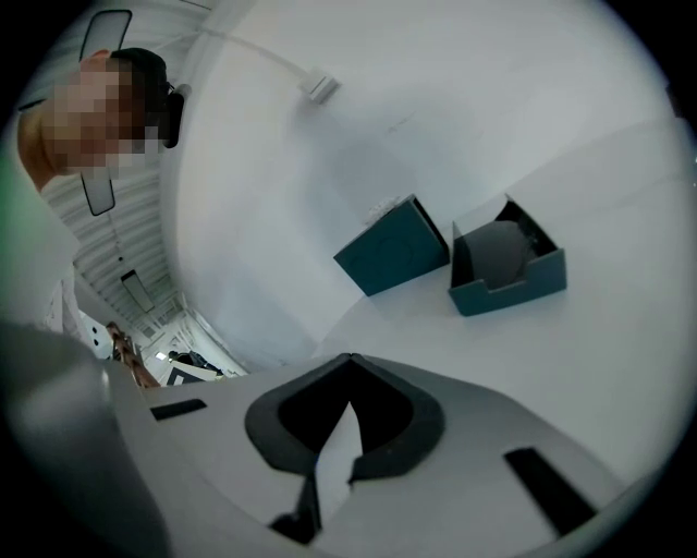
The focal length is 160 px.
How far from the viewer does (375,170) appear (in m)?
0.417

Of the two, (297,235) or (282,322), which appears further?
(282,322)

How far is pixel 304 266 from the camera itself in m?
0.697

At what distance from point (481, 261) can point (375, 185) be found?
349mm

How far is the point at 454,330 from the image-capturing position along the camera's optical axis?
6.95 inches

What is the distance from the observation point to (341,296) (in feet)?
2.332

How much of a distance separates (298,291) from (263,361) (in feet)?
5.150

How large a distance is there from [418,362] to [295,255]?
2.052ft

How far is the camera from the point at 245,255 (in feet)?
2.670

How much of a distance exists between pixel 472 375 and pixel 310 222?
0.597 m

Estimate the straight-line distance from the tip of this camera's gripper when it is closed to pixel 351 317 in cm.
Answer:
33.3

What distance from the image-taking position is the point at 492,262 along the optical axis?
20.4cm

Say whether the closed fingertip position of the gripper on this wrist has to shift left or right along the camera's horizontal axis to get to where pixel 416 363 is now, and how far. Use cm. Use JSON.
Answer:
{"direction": "right", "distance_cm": 8.8}

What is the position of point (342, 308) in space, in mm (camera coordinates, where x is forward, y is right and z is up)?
(750, -37, -153)

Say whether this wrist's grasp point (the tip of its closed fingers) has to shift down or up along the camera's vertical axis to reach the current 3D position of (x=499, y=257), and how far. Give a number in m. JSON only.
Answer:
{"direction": "up", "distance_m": 0.080}

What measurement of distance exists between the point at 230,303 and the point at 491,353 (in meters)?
1.625

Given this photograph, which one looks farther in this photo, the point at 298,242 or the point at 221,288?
the point at 221,288

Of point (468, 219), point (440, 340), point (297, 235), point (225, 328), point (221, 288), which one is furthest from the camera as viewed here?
point (225, 328)

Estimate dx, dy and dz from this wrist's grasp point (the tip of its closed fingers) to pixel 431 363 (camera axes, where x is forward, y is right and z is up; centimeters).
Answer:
(5.9, 10.0, -4.8)

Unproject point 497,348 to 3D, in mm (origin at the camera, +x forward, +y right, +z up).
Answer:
(120, 141, -70)

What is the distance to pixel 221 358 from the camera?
9.186 ft

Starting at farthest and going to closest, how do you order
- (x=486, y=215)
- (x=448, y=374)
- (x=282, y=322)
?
(x=282, y=322) → (x=486, y=215) → (x=448, y=374)

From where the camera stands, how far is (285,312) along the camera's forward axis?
94.0cm

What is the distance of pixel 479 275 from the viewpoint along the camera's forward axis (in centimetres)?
20.9

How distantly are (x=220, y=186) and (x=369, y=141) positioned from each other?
750mm

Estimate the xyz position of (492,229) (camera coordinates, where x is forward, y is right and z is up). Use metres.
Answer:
(0.254, 0.275, 0.090)
